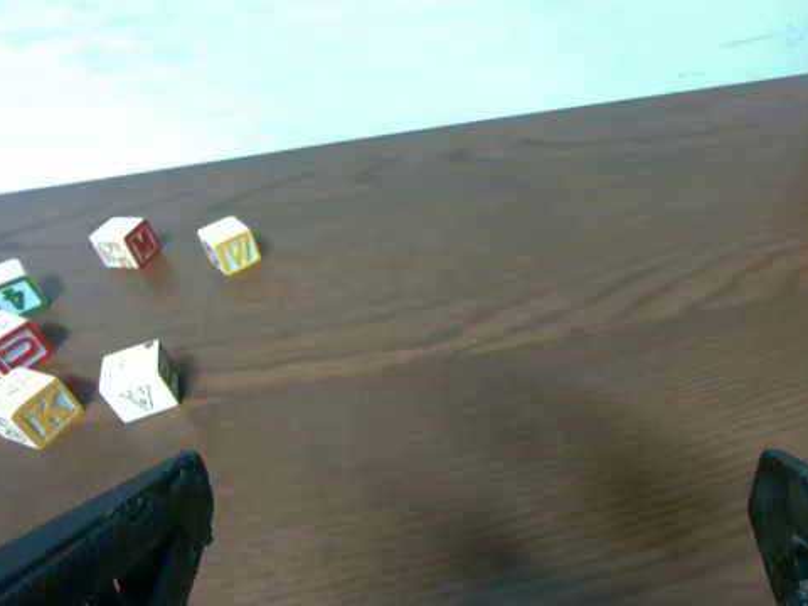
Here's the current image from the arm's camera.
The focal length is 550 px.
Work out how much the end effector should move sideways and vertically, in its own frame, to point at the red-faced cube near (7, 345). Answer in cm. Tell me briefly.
The gripper should go 29.1cm to the left and 9.4cm down.
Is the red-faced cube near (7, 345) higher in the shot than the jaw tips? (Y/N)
Y.
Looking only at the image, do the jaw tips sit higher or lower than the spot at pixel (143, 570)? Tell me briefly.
In the image, the jaw tips appear higher than the spot at pixel (143, 570).
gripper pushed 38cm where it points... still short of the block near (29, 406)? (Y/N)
N.
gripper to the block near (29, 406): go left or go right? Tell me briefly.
Left, no doubt.
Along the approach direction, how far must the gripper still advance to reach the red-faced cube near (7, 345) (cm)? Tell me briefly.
22.1cm along the approach axis.
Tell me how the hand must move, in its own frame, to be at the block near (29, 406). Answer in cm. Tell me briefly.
Move the gripper 23.8cm to the left, 10.1cm down and 16.7cm forward.
